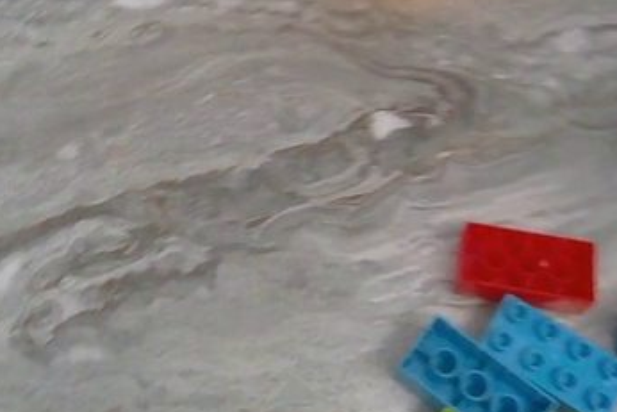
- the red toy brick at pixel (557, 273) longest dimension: 2.6in.
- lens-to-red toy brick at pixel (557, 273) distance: 13.2in.
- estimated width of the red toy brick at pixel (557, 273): 1.4in.
